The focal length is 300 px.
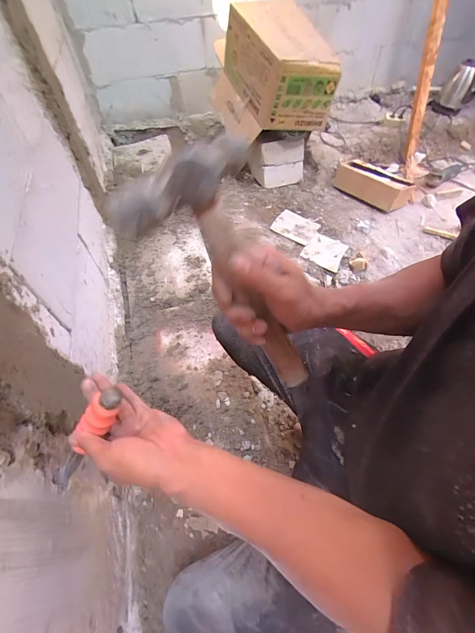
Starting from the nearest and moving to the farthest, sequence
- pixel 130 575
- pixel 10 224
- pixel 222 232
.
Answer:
pixel 222 232, pixel 10 224, pixel 130 575

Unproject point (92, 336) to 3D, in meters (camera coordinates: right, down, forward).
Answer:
(-0.348, 0.047, 0.727)

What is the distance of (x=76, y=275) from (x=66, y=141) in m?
0.506

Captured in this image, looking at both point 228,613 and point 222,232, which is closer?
point 222,232

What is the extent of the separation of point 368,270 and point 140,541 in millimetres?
1061

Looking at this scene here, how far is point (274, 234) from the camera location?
124.9 cm

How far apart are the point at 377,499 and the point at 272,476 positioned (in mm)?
135

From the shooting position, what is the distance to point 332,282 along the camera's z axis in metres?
1.102

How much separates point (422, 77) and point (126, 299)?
1524mm

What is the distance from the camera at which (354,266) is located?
112.8cm

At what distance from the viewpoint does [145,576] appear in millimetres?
549

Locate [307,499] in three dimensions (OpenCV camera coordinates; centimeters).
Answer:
(6.8, 17.8, 29.3)

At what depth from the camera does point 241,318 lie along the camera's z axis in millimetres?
293

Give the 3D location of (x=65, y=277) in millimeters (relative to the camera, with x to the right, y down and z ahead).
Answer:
(-377, -86, 663)

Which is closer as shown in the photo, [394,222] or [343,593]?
[343,593]

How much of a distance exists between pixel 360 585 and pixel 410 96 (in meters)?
2.261

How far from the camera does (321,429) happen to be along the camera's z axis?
1.587 feet

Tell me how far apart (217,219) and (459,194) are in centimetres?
154.1

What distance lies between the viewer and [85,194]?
0.978m

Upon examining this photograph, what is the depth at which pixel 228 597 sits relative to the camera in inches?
16.29

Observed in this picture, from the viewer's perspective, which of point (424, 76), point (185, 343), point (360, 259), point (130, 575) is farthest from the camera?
point (424, 76)

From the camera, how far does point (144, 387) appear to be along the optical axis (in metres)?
0.767
